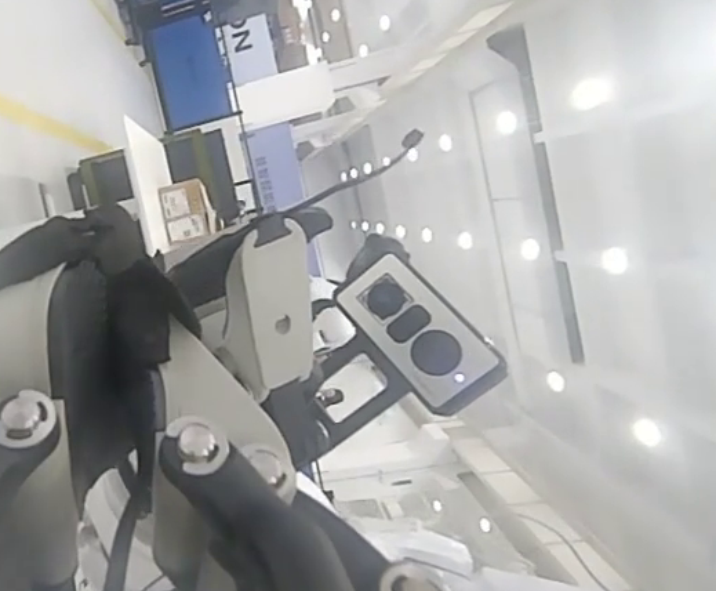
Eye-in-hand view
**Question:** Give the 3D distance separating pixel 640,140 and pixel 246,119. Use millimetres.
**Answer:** 3136 millimetres

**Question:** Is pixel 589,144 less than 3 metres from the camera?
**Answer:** nope

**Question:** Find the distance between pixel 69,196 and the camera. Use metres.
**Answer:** 2.904 metres

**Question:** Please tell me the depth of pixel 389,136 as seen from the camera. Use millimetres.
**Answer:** 7477 millimetres

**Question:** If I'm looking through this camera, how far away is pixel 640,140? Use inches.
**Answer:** 216.3 inches

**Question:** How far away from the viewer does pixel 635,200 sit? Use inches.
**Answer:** 220.9 inches

